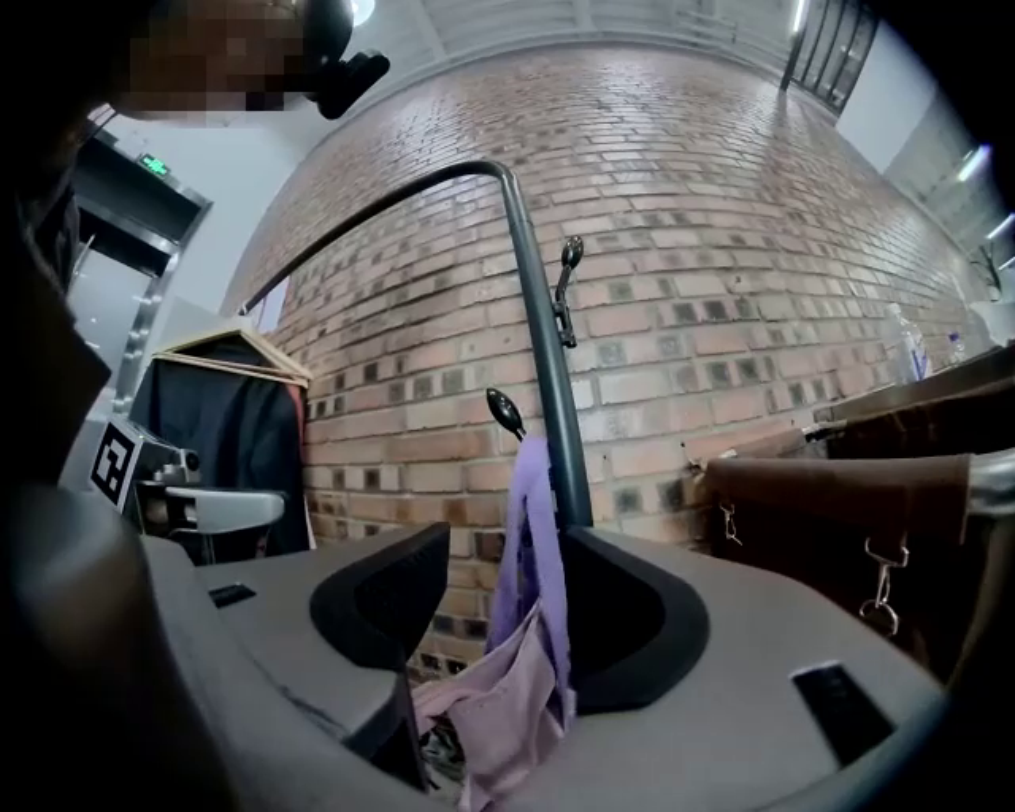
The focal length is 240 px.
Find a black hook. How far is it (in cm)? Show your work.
Pixel: (505, 414)
Endpoints: (485, 391), (525, 432)
Span in pixels = sqrt((525 - 485)^2 + (432 - 391)^2) = 57 px
True span ≈ 4.5 cm
Distance from the camera = focal length * true span / span in pixels = 240 * 4.5 / 57 = 18.9 cm
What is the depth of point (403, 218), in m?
0.606
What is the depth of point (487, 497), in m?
0.404
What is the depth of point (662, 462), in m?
0.344
